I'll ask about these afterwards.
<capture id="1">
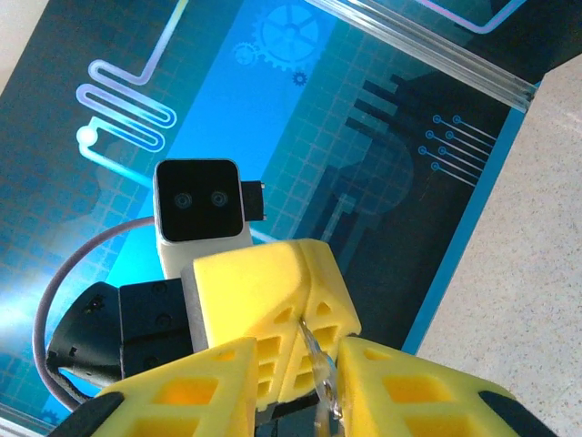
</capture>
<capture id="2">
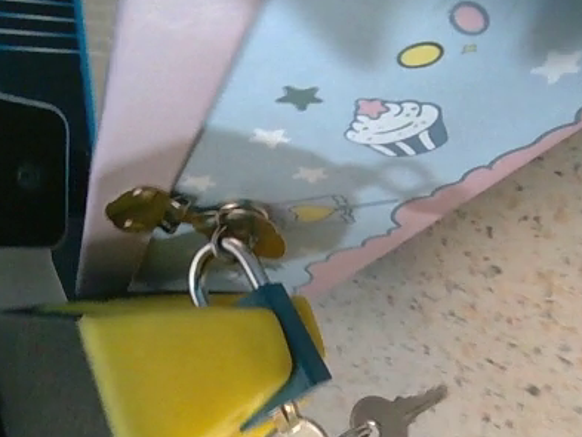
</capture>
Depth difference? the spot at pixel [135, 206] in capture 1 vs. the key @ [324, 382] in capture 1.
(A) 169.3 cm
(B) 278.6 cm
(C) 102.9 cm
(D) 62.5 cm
D
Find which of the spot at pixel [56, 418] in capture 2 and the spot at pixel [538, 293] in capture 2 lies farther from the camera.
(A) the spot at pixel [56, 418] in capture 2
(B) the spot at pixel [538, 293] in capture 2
B
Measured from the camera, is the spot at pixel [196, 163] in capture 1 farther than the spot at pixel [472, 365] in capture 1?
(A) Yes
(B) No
B
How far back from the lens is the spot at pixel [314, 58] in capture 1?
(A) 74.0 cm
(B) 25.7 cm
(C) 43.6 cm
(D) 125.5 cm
A
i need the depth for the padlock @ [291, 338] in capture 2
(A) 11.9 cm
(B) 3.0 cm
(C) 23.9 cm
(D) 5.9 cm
A
